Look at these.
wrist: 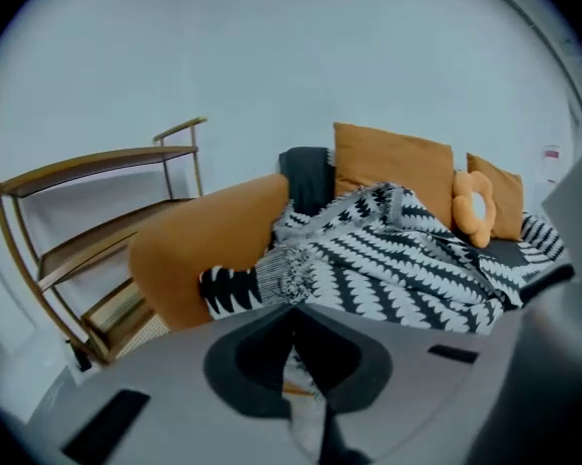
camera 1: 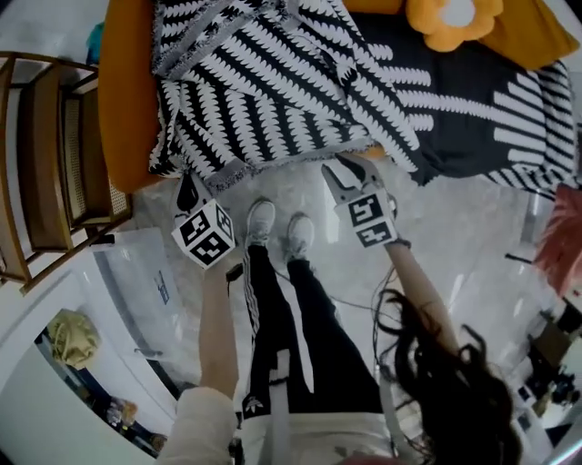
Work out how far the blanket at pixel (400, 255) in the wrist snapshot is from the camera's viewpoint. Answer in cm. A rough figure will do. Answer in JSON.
{"estimate_cm": 30}
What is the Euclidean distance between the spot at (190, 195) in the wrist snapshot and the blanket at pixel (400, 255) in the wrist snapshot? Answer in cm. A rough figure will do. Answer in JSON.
{"estimate_cm": 94}
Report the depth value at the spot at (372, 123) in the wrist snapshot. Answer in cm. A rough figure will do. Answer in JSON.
{"estimate_cm": 53}
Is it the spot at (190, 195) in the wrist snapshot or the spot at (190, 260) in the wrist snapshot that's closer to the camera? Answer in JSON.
{"estimate": "spot at (190, 260) in the wrist snapshot"}
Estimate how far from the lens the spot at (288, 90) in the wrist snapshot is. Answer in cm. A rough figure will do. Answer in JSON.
{"estimate_cm": 52}
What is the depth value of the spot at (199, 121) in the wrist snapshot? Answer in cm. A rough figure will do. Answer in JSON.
{"estimate_cm": 47}
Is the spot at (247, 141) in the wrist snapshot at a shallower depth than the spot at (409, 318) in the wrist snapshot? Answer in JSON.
{"estimate": false}
